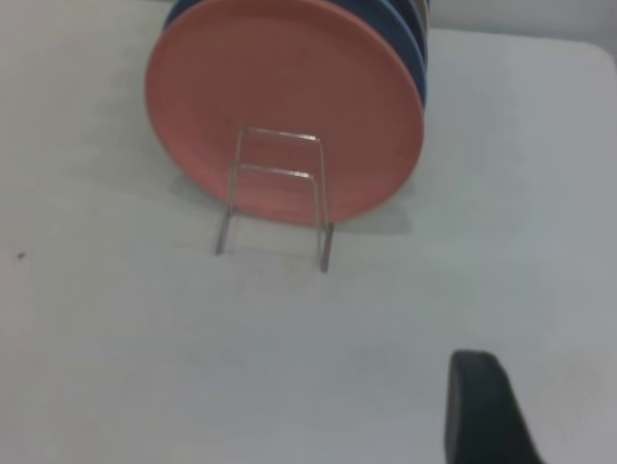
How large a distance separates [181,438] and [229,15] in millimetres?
276

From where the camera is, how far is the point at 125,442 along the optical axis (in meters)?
0.457

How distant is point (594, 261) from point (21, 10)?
0.602m

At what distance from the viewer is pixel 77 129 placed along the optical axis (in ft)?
2.054

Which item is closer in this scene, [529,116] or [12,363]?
[12,363]

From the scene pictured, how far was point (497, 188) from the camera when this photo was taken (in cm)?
60.8

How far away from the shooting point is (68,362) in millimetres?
489

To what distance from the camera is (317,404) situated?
1.569 ft

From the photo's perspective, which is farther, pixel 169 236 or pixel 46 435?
pixel 169 236

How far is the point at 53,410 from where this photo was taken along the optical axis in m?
0.468

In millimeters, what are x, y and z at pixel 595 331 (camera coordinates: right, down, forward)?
(215, 74, 524)

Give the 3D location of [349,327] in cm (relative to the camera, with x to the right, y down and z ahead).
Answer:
(3.0, 7.1, 51.6)

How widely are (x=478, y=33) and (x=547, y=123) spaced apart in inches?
5.49

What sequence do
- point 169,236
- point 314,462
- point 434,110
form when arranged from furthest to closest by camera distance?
1. point 434,110
2. point 169,236
3. point 314,462

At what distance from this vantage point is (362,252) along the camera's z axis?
0.559 metres

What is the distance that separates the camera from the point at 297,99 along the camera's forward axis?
507 millimetres

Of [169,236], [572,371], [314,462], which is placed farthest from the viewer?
[169,236]

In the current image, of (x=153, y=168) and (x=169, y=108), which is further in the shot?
(x=153, y=168)

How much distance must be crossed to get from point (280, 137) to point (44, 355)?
231mm

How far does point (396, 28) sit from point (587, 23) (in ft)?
1.168

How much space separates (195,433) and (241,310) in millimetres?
97

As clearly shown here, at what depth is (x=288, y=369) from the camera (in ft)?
1.619

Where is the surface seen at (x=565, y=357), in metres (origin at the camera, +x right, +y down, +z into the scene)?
(0.187, 0.091, 0.510)
